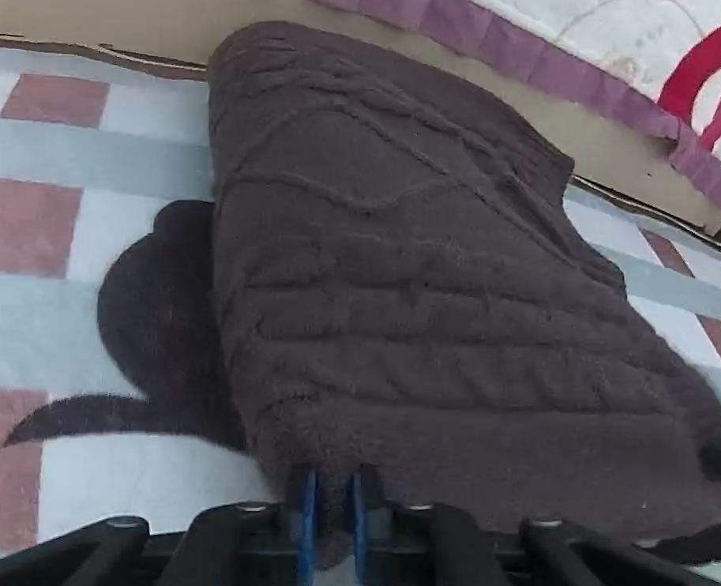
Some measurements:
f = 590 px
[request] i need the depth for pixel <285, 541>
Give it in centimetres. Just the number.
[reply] 9.3
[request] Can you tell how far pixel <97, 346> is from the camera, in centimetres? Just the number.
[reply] 24.7
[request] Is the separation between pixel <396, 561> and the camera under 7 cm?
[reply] nope
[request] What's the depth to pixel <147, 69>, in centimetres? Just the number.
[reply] 41.0
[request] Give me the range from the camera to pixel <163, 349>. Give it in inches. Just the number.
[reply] 10.2
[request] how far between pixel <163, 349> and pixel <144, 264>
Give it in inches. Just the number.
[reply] 2.2
